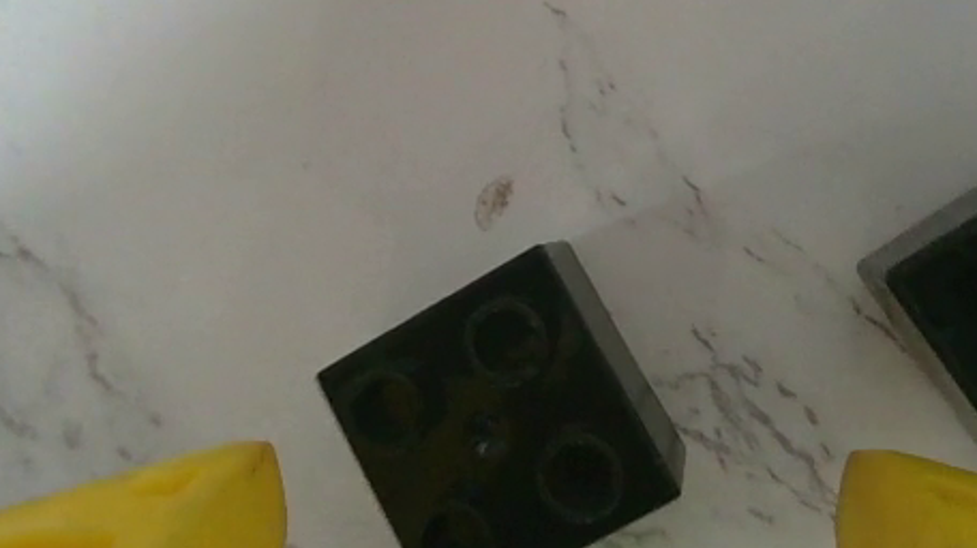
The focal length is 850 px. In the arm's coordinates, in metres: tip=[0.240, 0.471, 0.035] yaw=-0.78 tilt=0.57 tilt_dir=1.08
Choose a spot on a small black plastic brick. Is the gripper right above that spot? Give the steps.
Small black plastic brick: at (506, 427)
Where the gripper would land: (562, 490)
Error right in the image ~ -0.006 m
Error up in the image ~ 0.007 m
Image right, in the arm's axes = (cos(yaw), sin(yaw)) = (cos(-0.78), sin(-0.78)) = (0.711, -0.703)
Image up, in the arm's axes = (-sin(yaw), cos(yaw)) = (0.703, 0.711)
Move = error right * image right + error up * image up = -0.006 * (0.711, -0.703) + 0.007 * (0.703, 0.711) = (0.001, 0.009) m
Goal = tip + move = (0.240, 0.471) + (0.001, 0.009) = (0.241, 0.480) m
Length of the move = sqrt(0.001**2 + 0.009**2) = 0.009 m
Lined up (within 0.02 m)? 0.009 < 0.02, so yes
